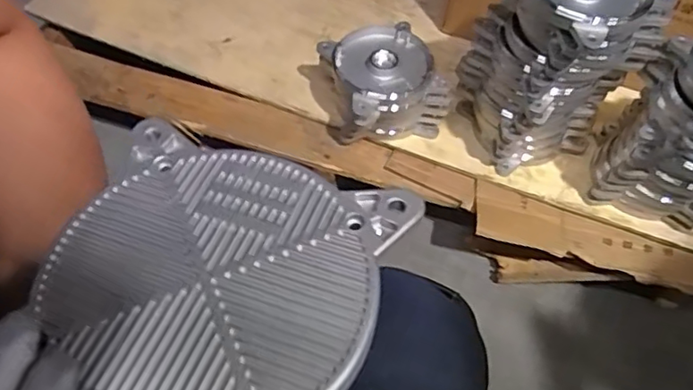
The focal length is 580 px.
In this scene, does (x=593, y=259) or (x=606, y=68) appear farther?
(x=593, y=259)

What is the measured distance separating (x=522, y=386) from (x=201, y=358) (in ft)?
2.042

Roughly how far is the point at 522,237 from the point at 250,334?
58.7cm

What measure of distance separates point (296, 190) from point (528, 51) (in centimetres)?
50.4

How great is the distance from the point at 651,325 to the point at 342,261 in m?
0.719

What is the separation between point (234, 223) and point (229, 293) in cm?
3.4

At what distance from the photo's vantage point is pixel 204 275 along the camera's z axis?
237mm

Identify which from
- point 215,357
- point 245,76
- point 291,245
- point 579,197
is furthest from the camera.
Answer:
point 245,76

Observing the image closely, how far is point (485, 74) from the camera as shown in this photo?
765 mm

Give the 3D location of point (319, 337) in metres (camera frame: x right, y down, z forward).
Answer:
(-0.010, 0.055, 0.220)

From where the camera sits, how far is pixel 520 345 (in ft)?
2.531

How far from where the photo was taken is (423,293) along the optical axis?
41.5cm

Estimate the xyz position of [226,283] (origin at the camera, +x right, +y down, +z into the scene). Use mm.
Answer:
(-49, 36, 235)

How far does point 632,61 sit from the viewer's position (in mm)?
679

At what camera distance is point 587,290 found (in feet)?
2.679

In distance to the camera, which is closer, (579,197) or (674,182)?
(674,182)

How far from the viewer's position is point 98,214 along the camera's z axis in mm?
257

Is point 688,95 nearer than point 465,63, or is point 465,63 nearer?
point 688,95

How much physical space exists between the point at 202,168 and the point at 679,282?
26.62 inches

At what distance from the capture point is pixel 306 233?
24.9 cm

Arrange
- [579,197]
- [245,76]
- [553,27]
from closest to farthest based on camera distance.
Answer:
[553,27]
[579,197]
[245,76]

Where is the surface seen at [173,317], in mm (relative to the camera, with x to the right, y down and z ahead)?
(-69, 49, 228)

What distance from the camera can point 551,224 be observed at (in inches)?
30.51
